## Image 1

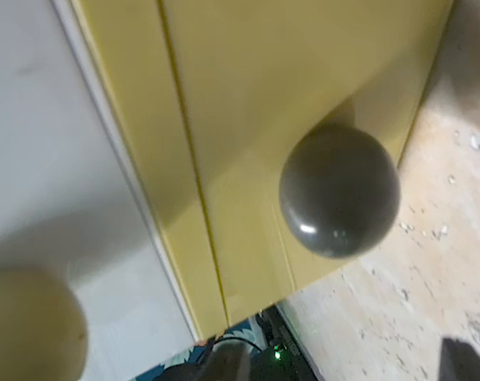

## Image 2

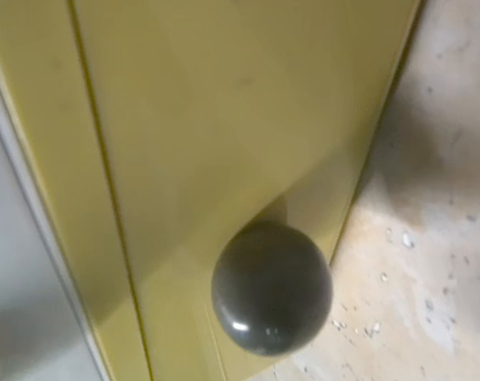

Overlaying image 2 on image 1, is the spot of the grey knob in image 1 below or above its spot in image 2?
above
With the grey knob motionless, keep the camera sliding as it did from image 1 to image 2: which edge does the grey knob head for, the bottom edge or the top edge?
the bottom edge
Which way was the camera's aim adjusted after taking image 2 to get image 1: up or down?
down
